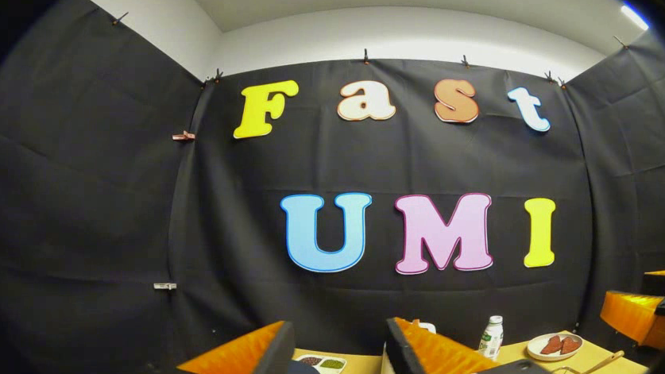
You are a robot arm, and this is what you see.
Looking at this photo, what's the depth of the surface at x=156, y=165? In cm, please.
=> approximately 90.7 cm
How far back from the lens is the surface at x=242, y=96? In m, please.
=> approximately 1.141 m
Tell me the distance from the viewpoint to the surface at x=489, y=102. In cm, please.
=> approximately 87.5 cm
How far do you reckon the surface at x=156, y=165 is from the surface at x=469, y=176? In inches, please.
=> approximately 49.6 in
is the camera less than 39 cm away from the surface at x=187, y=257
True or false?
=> false
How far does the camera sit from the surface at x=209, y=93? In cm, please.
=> approximately 119.4 cm
